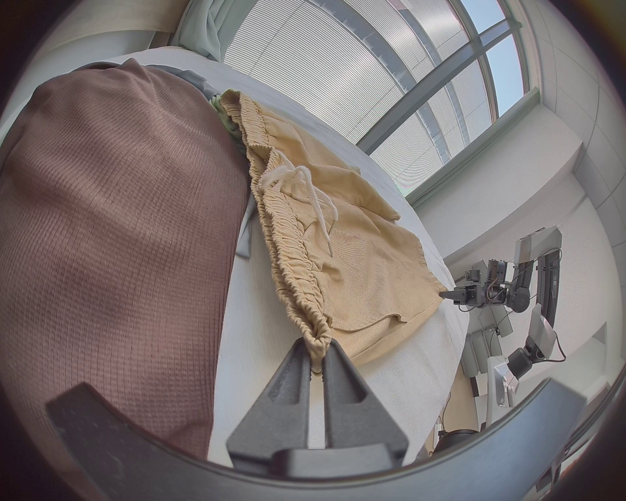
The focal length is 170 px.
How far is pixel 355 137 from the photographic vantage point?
128.3 centimetres

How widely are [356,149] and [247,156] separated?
1125 millimetres

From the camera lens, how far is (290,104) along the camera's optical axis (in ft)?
2.069

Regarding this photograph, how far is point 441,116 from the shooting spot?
106.0 cm

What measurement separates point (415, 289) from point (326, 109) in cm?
132.5

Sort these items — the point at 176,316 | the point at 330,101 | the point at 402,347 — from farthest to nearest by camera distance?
the point at 330,101 → the point at 402,347 → the point at 176,316

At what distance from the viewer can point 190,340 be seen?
0.066 metres

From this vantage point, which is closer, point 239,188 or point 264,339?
point 264,339

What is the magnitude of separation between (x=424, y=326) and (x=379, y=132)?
1.522 meters

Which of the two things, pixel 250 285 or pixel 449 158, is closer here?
pixel 250 285

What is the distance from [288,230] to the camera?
120 millimetres

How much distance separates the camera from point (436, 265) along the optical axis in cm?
62.2

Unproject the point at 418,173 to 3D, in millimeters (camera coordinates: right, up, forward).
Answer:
(1212, 892, 1636)

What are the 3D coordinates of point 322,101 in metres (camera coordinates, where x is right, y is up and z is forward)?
(0.069, 1.059, 0.950)

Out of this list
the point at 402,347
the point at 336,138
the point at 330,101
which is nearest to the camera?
the point at 402,347

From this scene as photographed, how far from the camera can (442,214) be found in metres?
1.667

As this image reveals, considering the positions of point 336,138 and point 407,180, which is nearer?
point 336,138

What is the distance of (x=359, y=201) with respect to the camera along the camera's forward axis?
0.308 m

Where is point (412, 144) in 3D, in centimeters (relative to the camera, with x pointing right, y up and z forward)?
(96.8, 103.2, 132.1)

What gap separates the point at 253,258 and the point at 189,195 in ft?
0.227

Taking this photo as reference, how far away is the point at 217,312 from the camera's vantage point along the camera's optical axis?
9.0 cm

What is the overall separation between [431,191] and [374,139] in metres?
1.046

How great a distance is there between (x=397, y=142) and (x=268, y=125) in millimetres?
1636
